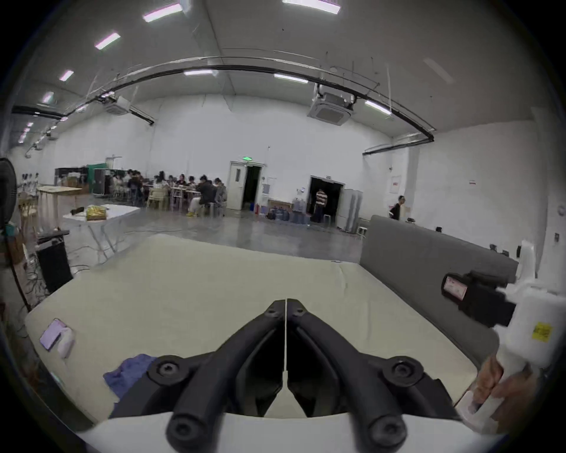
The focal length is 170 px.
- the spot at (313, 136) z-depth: 662.7 cm
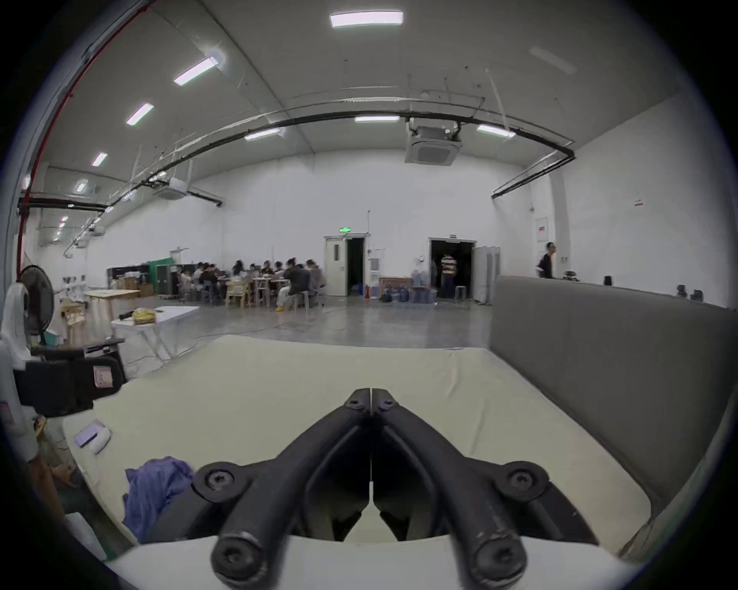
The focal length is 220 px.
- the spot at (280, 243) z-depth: 720.4 cm
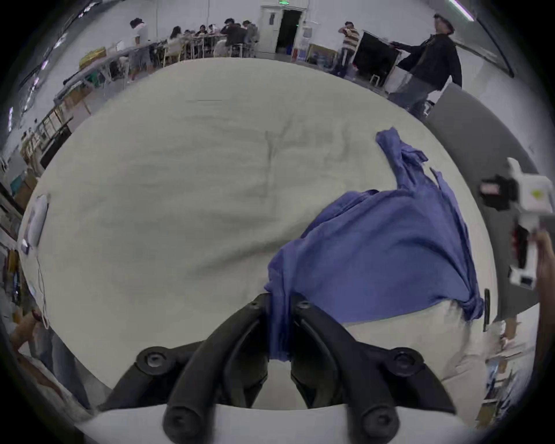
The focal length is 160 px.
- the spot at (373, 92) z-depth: 76.9 cm
